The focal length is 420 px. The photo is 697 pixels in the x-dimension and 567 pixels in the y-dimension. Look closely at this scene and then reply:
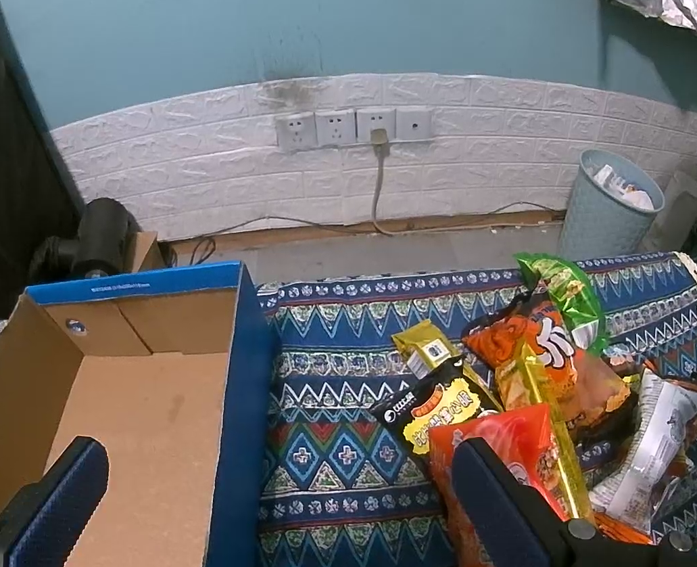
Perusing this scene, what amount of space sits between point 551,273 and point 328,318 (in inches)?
8.96

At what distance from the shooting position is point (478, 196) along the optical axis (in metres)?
1.02

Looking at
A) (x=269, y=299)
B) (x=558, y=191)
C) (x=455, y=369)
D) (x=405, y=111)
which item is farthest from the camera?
(x=558, y=191)

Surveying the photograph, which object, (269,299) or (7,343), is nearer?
(7,343)

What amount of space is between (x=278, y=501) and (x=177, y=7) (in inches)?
31.46

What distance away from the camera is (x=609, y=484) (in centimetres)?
24.9

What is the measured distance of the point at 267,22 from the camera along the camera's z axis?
2.177 feet

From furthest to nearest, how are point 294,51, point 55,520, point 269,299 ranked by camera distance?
point 294,51 → point 269,299 → point 55,520

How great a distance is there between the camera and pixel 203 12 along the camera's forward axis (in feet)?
2.04

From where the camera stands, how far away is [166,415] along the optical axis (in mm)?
333

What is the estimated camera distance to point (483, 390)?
306 mm

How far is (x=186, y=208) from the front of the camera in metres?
0.94

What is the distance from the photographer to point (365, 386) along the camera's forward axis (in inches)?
13.96

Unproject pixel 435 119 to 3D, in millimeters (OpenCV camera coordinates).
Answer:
(200, -361, 858)

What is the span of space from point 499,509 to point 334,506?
0.23m

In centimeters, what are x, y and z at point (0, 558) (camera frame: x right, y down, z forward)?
(-6.0, 4.9, 4.2)

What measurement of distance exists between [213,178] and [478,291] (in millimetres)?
688

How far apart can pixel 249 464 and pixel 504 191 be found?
3.182 ft

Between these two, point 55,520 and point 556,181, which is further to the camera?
point 556,181

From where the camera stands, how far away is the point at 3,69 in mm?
513

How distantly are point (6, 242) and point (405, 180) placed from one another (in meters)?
0.88

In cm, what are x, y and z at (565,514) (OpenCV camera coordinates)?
(16.0, 15.2, 22.8)

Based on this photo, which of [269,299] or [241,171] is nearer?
[269,299]
